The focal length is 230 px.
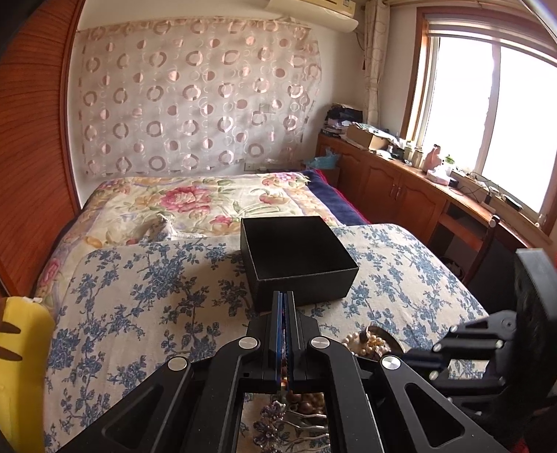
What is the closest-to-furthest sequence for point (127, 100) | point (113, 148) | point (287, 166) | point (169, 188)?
point (169, 188) < point (127, 100) < point (113, 148) < point (287, 166)

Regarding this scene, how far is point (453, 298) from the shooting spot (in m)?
0.30

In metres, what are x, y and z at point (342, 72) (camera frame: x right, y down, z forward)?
(0.658, -1.640, 1.912)

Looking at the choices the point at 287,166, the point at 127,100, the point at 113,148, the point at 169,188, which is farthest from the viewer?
the point at 287,166

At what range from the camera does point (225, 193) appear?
120.1 cm

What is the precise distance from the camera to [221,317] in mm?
246

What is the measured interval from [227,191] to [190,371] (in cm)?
121.2

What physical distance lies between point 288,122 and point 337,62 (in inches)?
34.64

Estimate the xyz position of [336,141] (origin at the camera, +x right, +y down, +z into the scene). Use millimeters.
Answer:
(545, -818, 2004)

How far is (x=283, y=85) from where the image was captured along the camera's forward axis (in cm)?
182.5

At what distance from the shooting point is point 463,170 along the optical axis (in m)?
1.31

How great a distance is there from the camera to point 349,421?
39 mm

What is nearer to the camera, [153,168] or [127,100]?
[127,100]

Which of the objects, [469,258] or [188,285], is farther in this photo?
[469,258]

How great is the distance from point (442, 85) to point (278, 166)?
1.83 metres

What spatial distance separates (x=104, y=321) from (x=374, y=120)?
2.38m

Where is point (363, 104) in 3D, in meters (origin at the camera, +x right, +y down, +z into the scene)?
(0.852, -1.252, 1.950)

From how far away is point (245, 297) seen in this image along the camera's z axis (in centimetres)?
27.7

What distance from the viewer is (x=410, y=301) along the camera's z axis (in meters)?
0.29

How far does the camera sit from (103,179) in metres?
1.62

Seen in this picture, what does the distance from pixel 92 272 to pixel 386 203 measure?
1.72 m

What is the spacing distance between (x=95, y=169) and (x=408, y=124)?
287.7 cm

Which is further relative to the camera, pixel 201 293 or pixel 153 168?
pixel 153 168
